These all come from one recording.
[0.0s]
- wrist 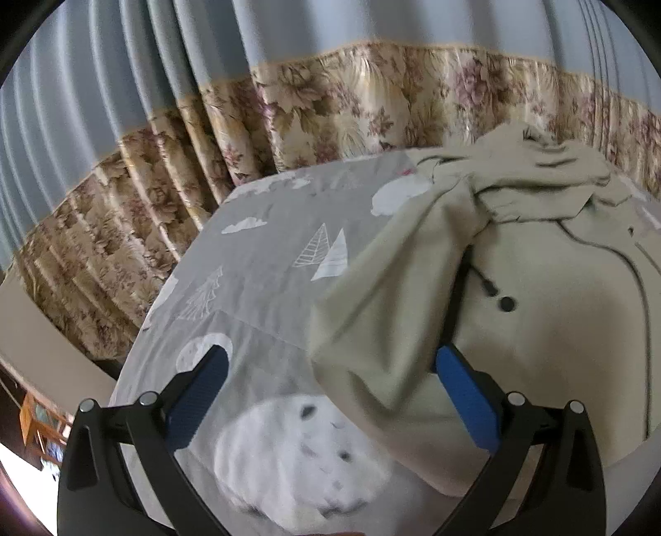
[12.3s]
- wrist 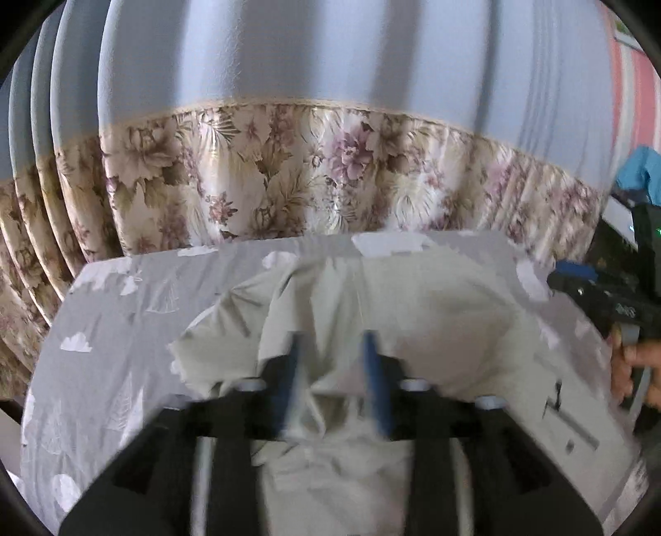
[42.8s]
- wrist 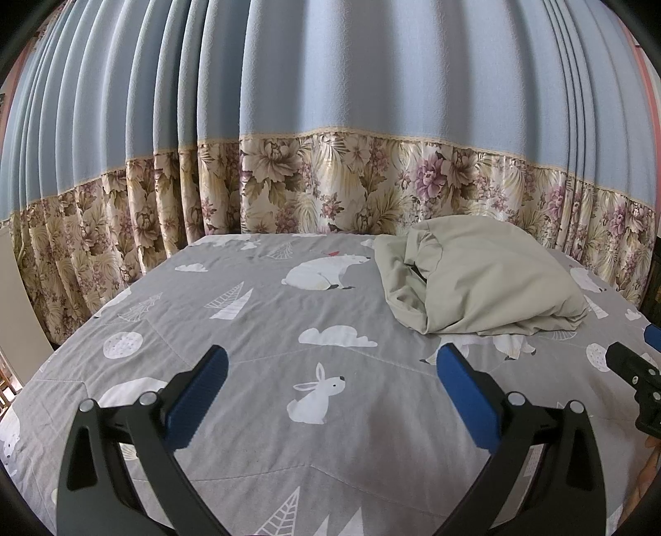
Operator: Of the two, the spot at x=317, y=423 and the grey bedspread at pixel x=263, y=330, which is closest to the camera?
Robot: The spot at x=317, y=423
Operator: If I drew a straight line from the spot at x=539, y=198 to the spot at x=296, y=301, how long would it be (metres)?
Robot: 0.810 m
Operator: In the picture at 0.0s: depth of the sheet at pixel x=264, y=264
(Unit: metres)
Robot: 0.274 m
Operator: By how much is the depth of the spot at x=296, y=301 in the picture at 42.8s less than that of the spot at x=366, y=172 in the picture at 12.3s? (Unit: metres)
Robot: 0.169 m
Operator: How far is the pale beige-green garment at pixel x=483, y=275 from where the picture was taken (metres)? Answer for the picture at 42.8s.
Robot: 0.255 m
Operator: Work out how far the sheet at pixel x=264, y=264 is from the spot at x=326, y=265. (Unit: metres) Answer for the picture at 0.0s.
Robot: 0.072 m
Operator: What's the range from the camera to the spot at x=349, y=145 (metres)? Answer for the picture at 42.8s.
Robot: 0.529 m
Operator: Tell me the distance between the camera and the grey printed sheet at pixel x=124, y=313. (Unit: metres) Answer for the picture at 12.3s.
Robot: 0.277 m
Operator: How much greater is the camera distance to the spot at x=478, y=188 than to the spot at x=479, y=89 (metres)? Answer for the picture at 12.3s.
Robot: 0.236 m
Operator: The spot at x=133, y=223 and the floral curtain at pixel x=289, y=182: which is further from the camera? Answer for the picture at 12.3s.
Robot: The floral curtain at pixel x=289, y=182
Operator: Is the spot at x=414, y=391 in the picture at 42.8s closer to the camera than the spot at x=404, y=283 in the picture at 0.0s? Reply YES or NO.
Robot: NO
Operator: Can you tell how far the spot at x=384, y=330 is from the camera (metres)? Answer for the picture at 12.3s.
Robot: 0.262 m
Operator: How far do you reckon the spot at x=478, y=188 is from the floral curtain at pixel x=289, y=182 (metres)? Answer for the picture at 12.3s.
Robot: 0.526 m
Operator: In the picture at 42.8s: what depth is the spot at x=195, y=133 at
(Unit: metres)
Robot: 0.538 m
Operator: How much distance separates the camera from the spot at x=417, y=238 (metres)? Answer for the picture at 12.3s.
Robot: 0.498 m
